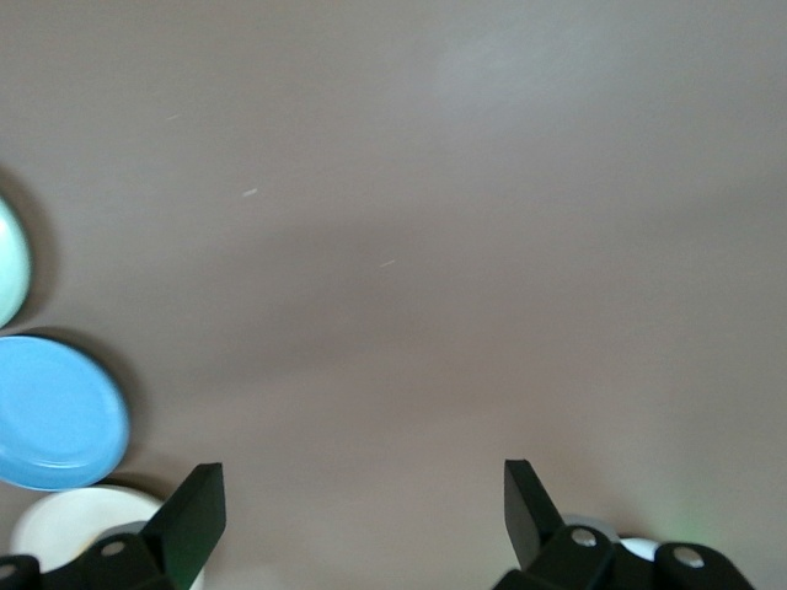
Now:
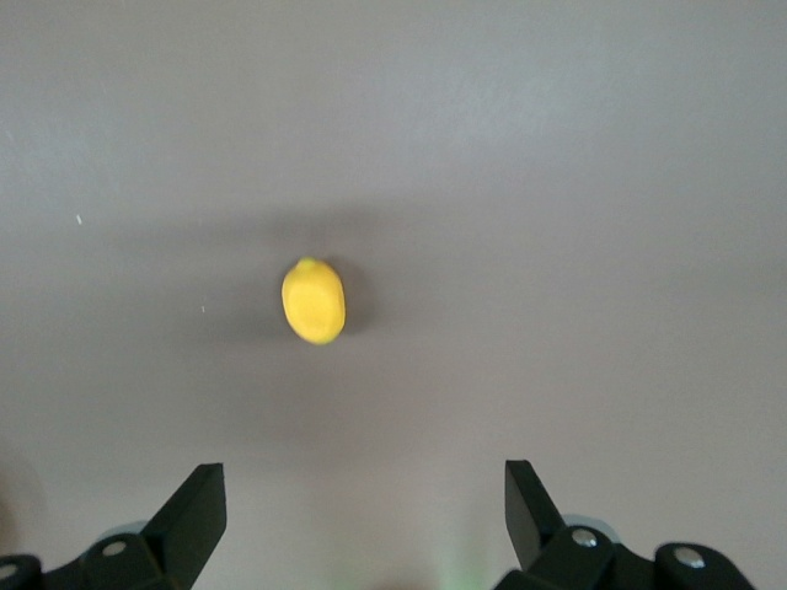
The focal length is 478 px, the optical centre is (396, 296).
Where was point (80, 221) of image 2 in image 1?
[250, 198]
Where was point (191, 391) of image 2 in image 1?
[380, 358]
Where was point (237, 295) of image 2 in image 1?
[421, 246]
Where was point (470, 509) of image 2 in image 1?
[681, 430]
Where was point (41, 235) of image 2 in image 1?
[211, 221]
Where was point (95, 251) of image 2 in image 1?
[268, 227]
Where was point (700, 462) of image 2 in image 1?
out of view
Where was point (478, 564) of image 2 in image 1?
[694, 488]
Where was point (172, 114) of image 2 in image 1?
[336, 64]
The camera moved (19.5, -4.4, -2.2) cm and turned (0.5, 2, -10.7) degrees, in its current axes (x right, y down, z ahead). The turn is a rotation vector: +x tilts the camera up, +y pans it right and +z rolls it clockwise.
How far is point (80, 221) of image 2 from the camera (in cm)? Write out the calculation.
In image 1: (250, 198)
Lens distortion: small
Corrected for the turn = (250, 198) rotated by (-0.5, -2, 10.7) degrees = (253, 174)
Shift in x = 253 - 80 = 173 px
Pixels from centre = 253 - 396 = -143 px
Depth = (focal length * move right - pixels from centre * move ahead) / shift = (478 * 19.5 - (-143) * (-2.2)) / 173 = (9321 - 314.6) / 173 = 9006.4 / 173 = 52.1 cm
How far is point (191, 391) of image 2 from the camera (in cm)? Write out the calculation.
In image 1: (380, 358)
Lens distortion: small
Corrected for the turn = (380, 358) rotated by (-0.5, -2, 10.7) degrees = (352, 357)
Shift in x = 352 - 191 = 161 px
Pixels from centre = 352 - 396 = -44 px
Depth = (focal length * move right - pixels from centre * move ahead) / shift = (478 * 19.5 - (-44) * (-2.2)) / 161 = (9321 - 96.8) / 161 = 9224.2 / 161 = 57.3 cm
